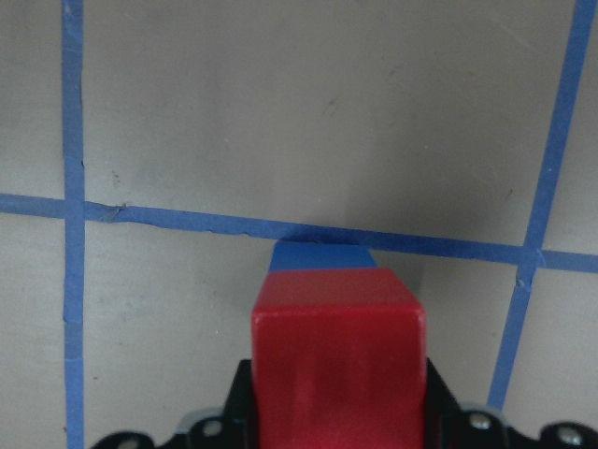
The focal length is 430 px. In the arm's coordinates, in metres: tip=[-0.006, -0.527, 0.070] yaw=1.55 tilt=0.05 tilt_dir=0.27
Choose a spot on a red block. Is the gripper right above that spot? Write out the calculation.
Red block: pixel (336, 354)
Where the gripper would land: (332, 381)
Error right in the image ~ 0.000 m
Error up in the image ~ 0.022 m
Image right, in the arm's axes = (cos(yaw), sin(yaw)) = (cos(1.55), sin(1.55)) = (0.021, 1.000)
Image up, in the arm's axes = (-sin(yaw), cos(yaw)) = (-1.000, 0.021)
Move = error right * image right + error up * image up = 0.000 * (0.021, 1.000) + 0.022 * (-1.000, 0.021) = (-0.022, 0.000) m
Goal = tip + move = (-0.006, -0.527) + (-0.022, 0.000) = (-0.028, -0.527) m
Distance to move = sqrt((-0.022)**2 + 0.000**2) = 0.022 m
Lined up (within 0.02 m)? 0.022 >= 0.02, so no
